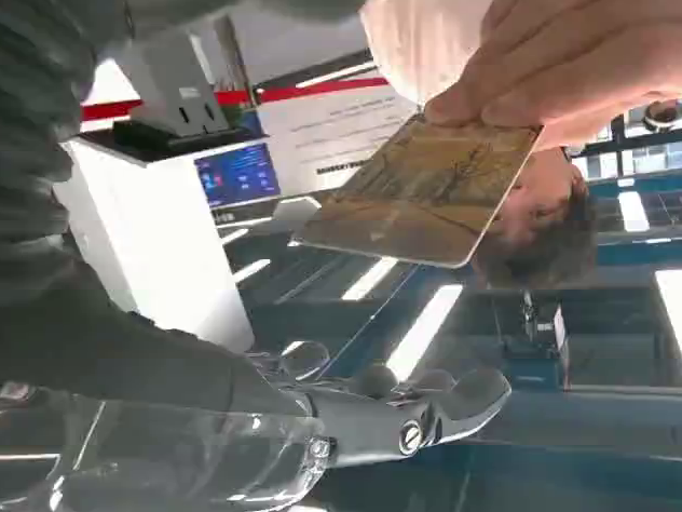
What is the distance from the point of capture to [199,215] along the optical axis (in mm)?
3698

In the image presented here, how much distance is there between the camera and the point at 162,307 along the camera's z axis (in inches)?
130.37

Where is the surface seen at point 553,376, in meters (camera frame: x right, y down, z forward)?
(0.923, 0.525, 1.950)

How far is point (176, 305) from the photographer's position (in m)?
3.401

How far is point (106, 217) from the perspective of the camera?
312.2 centimetres

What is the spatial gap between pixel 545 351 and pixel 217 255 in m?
2.615

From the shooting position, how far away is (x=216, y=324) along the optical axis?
3.632 m

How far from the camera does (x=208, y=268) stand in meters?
3.663

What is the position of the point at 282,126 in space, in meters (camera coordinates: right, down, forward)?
(-0.924, -2.067, 7.600)

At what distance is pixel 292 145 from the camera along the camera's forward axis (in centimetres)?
765.1

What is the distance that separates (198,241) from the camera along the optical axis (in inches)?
143.29

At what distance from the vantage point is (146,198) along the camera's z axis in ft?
11.051

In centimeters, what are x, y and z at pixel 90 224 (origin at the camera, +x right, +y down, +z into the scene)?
(-161.6, -20.6, 316.8)
